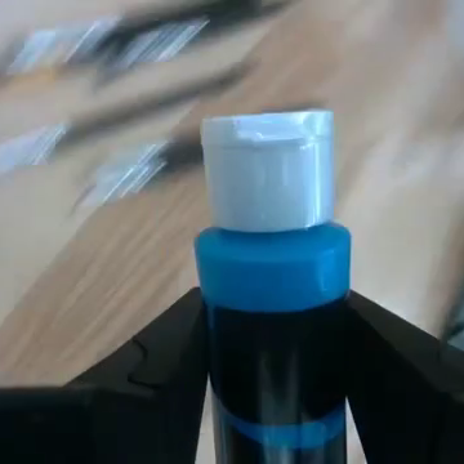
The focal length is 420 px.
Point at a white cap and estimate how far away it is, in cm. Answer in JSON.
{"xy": [268, 150], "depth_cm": 7.6}
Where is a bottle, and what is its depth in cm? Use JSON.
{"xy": [273, 249], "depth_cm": 8.0}
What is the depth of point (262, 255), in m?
0.079
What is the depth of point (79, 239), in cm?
17.6
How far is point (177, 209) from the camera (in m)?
0.201
